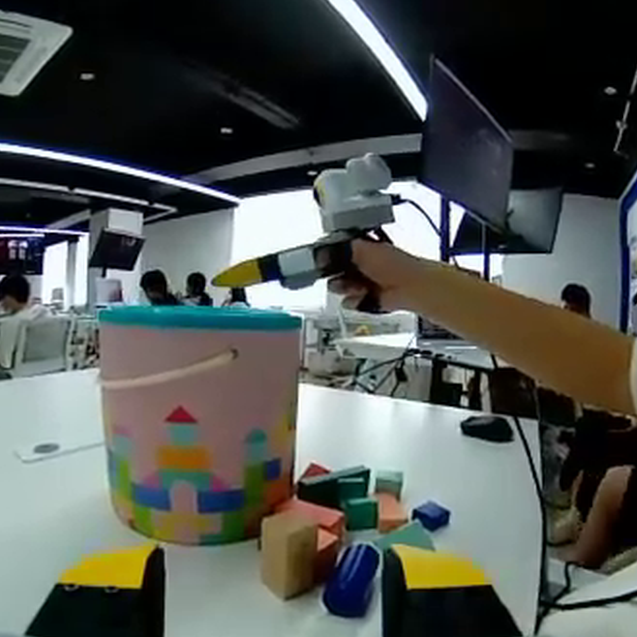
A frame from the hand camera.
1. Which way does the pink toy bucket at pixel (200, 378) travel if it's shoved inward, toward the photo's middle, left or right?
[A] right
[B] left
A
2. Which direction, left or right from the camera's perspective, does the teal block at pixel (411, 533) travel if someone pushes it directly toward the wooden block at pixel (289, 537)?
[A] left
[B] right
A
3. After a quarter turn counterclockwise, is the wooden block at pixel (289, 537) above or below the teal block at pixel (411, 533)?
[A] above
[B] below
B
